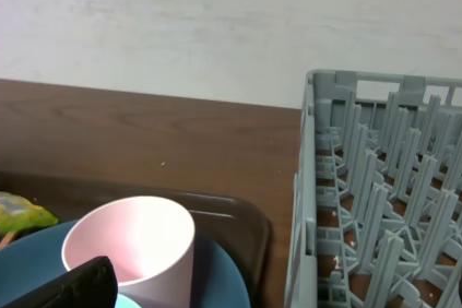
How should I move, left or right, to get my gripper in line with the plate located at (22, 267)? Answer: left
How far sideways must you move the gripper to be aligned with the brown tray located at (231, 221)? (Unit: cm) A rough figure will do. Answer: left by 5 centimetres
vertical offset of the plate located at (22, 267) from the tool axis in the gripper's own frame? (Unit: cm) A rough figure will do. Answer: down by 10 centimetres
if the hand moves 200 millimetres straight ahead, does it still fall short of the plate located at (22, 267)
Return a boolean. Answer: false
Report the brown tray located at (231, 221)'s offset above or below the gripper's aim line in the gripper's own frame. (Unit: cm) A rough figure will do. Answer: down by 14 centimetres
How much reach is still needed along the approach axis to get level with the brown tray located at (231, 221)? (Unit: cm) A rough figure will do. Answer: ~23 centimetres
